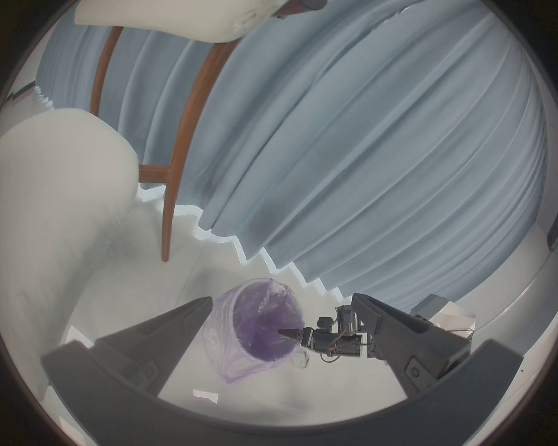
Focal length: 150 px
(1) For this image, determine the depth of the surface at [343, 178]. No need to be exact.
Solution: The depth is 52cm.
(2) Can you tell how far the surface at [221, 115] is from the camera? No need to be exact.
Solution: Roughly 36cm.
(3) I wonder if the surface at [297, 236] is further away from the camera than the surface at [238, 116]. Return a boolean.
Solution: true
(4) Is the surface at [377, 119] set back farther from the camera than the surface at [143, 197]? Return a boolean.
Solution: false
